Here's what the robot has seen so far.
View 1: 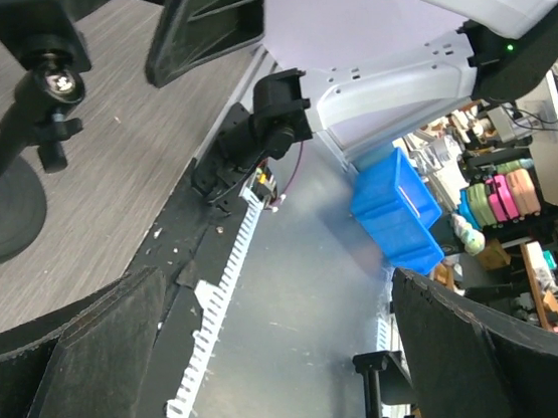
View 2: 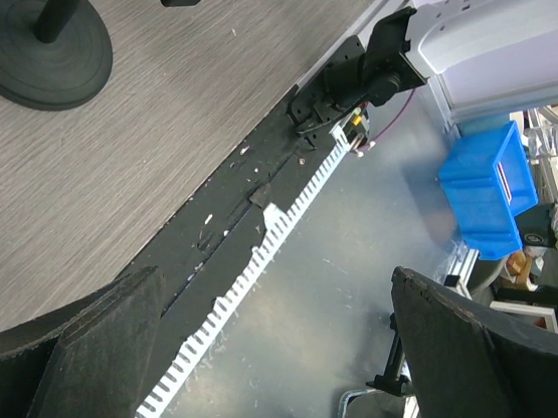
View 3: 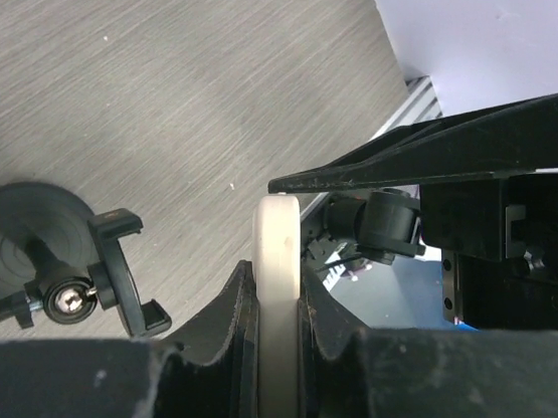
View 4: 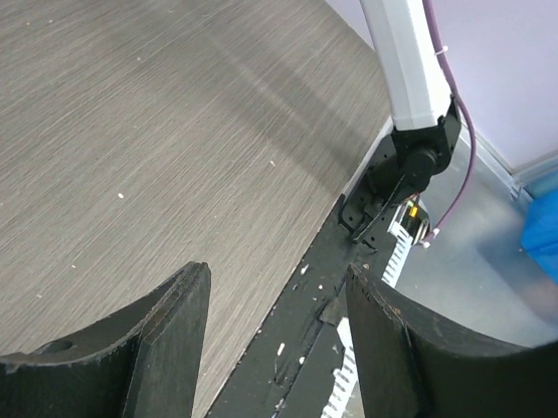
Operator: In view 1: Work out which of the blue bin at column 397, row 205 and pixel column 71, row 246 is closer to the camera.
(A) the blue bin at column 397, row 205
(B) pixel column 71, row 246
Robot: B
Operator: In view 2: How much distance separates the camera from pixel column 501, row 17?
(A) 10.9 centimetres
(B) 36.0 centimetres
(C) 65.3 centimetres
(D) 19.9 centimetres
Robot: B
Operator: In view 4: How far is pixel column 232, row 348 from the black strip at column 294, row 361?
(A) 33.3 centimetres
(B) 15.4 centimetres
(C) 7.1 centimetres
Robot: C
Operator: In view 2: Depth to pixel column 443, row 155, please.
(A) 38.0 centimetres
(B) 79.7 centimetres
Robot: B
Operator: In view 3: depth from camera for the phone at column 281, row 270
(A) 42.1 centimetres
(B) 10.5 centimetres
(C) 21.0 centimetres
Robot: B
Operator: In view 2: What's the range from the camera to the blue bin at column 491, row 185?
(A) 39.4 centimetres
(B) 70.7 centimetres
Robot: B
